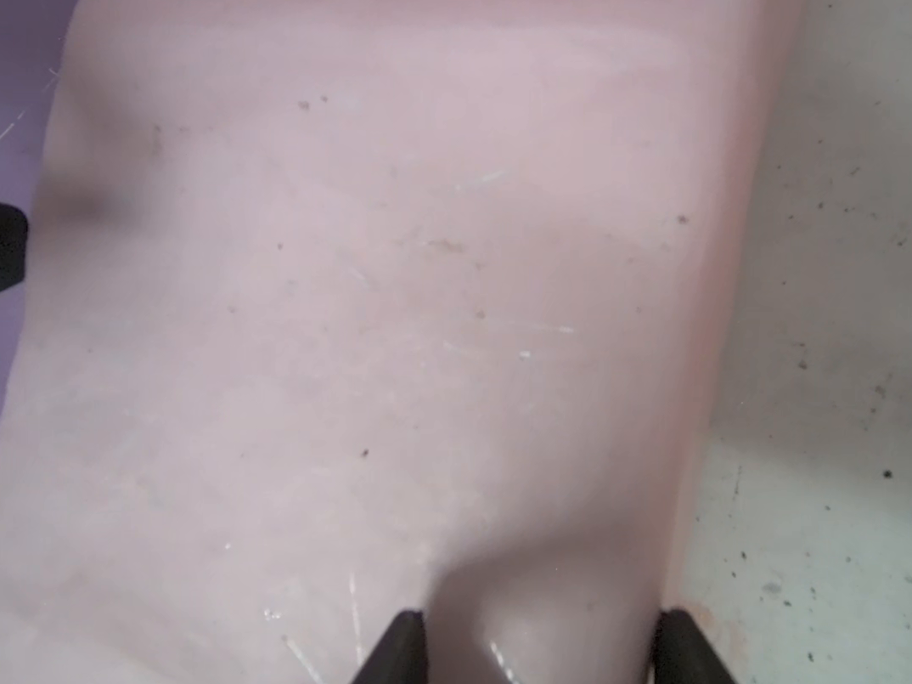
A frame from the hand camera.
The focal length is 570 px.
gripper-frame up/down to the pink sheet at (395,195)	up by 0.060 meters
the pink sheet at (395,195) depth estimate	0.098 meters
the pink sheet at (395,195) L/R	left
